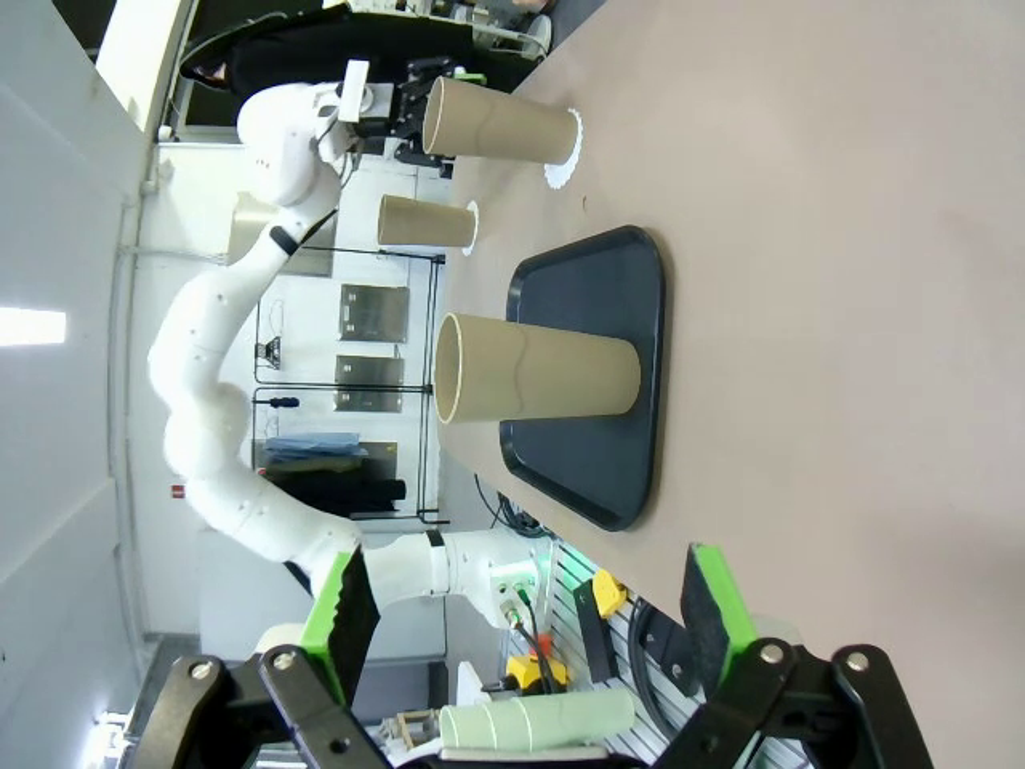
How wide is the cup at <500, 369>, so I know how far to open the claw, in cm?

About 7.0 cm

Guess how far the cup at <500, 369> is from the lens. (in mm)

About 421 mm

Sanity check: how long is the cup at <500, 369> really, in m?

About 0.170 m

